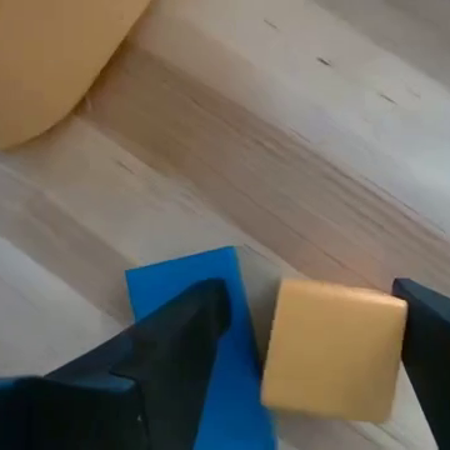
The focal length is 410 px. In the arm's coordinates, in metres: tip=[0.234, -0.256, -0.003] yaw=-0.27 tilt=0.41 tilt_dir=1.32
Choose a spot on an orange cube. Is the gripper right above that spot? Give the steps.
Orange cube: pixel (333, 350)
Where the gripper would land: (310, 294)
Error right in the image ≈ 0.004 m
Error up in the image ≈ -0.010 m
Image right, in the arm's axes = (cos(yaw), sin(yaw)) = (cos(-0.27), sin(-0.27)) = (0.964, -0.267)
Image up, in the arm's axes = (-sin(yaw), cos(yaw)) = (0.267, 0.964)
Move = error right · image right + error up · image up = 0.004 · (0.964, -0.267) + (-0.010) · (0.267, 0.964) = (0.001, -0.011) m
Target = tip + move = (0.234, -0.256) + (0.001, -0.011) = (0.235, -0.267) m
Distance to move = √(0.001² + (-0.011)²) = 0.011 m
Lined up (within 0.02 m)? 0.011 < 0.02, so yes
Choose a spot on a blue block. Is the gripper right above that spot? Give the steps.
Blue block: pixel (236, 373)
Where the gripper would land: (310, 294)
Error right in the image ≈ -0.019 m
Error up in the image ≈ -0.020 m
Image right, in the arm's axes = (cos(yaw), sin(yaw)) = (cos(-0.27), sin(-0.27)) = (0.964, -0.267)
Image up, in the arm's axes = (-sin(yaw), cos(yaw)) = (0.267, 0.964)
Move = error right · image right + error up · image up = -0.019 · (0.964, -0.267) + (-0.020) · (0.267, 0.964) = (-0.024, -0.014) m
Target = tip + move = (0.234, -0.256) + (-0.024, -0.014) = (0.210, -0.270) m
Distance to move = √((-0.024)² + (-0.014)²) = 0.028 m
Lined up (within 0.02 m)? 0.028 ≥ 0.02, so no
